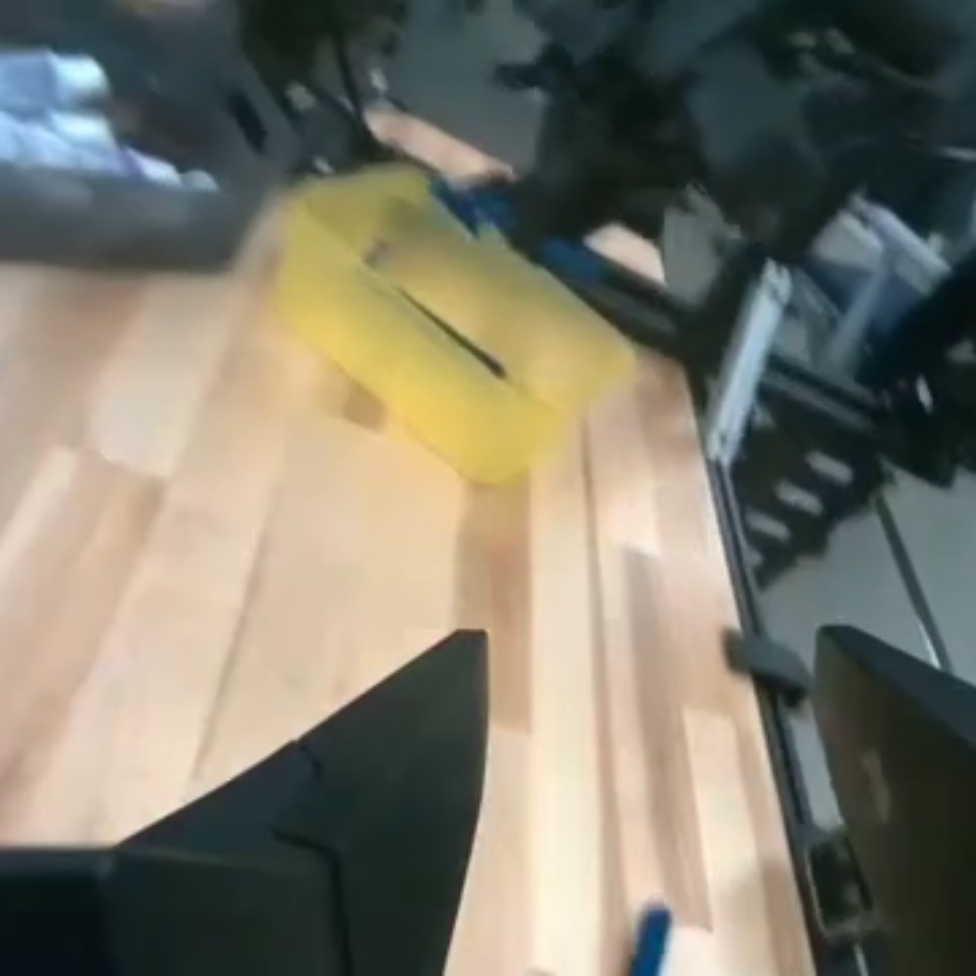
The actual length of the yellow bin is close to 7.4 inches.
The depth at the yellow bin is 18.3 inches.
